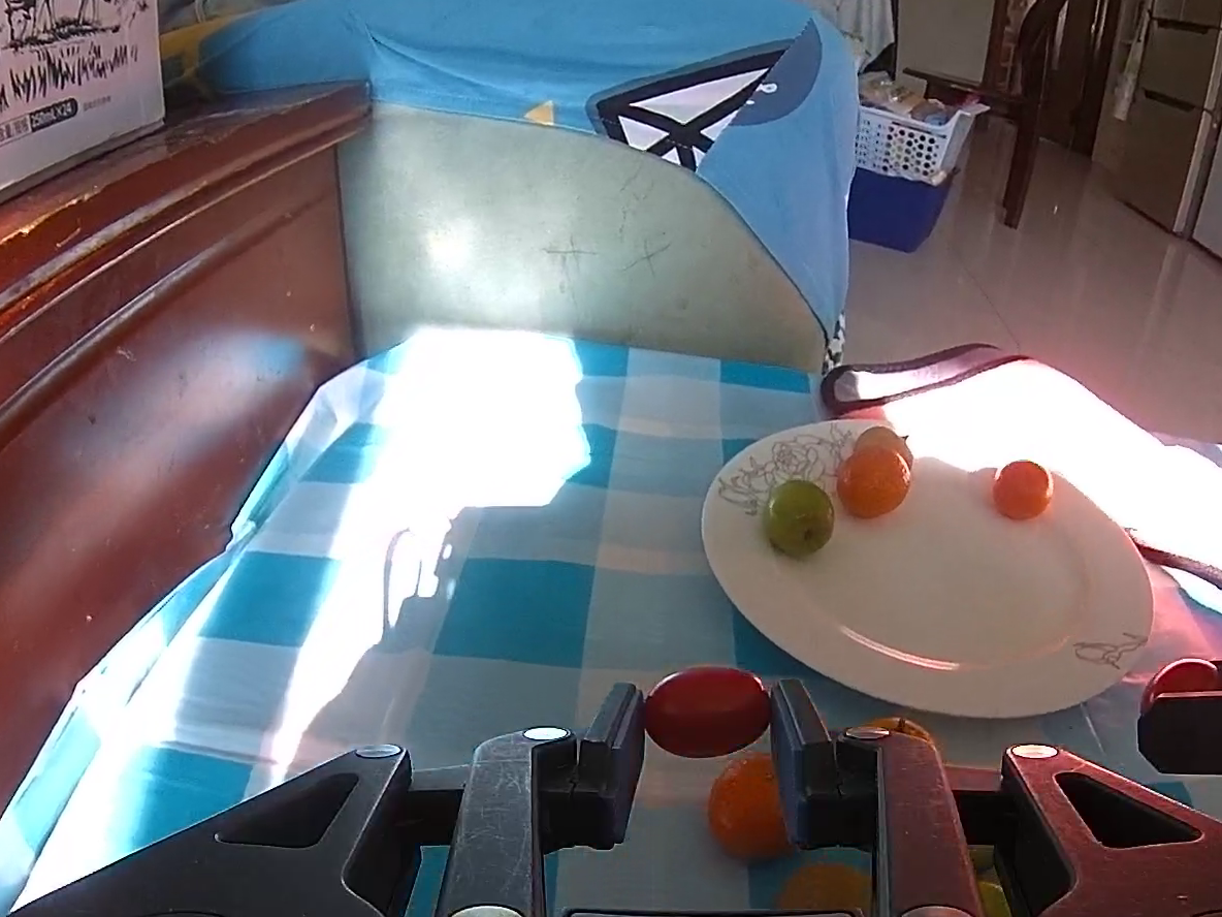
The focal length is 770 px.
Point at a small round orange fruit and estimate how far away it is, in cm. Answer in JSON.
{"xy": [875, 479], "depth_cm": 33.8}
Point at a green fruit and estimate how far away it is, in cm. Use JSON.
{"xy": [801, 512], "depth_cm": 31.2}
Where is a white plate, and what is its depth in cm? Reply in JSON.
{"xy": [944, 605], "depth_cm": 30.4}
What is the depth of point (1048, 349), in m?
1.423
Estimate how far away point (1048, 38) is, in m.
1.793
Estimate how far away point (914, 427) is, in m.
0.409
